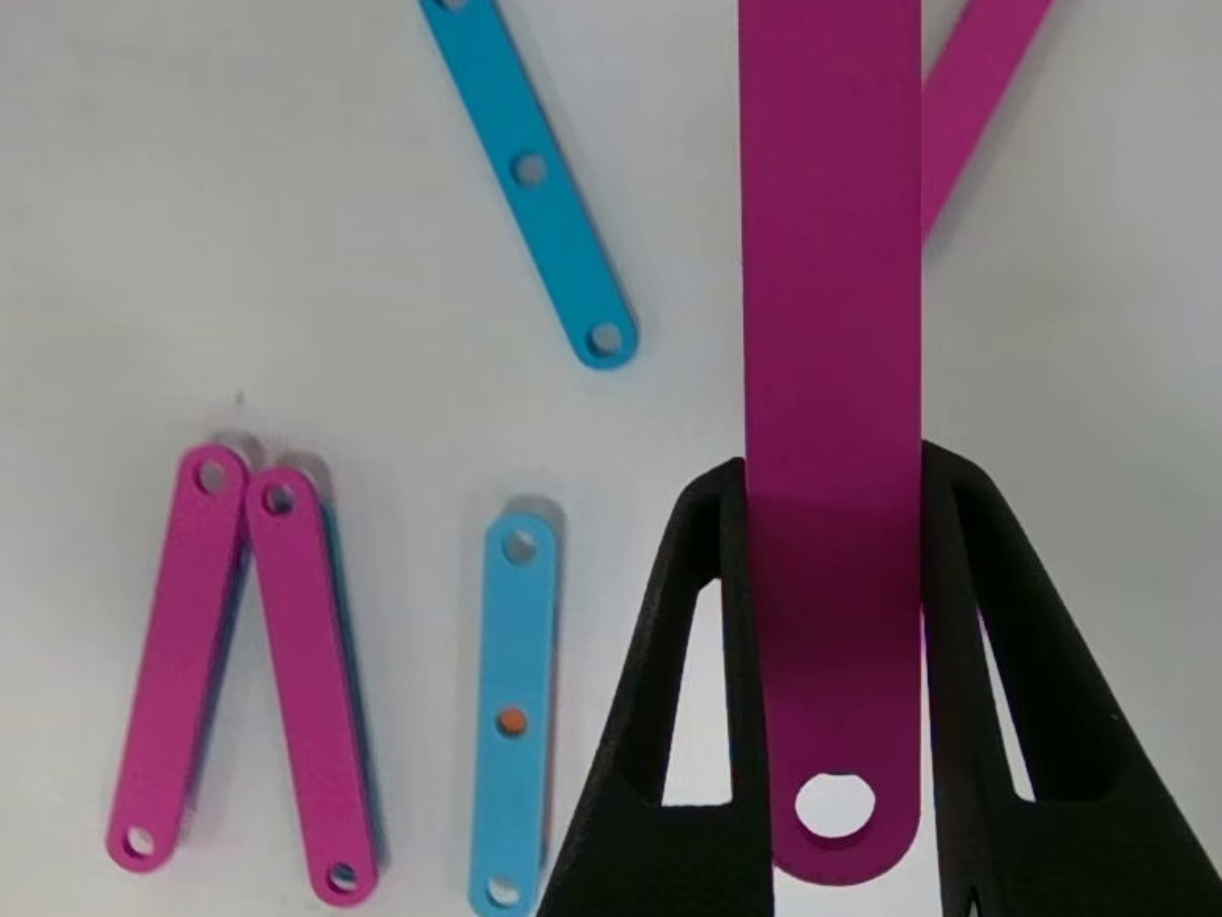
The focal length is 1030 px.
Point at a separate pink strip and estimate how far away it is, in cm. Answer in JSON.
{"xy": [208, 498], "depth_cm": 28.7}
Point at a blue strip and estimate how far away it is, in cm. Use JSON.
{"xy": [523, 553], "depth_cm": 28.9}
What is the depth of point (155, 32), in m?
0.289
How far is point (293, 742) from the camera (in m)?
0.295
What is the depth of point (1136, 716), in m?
0.293
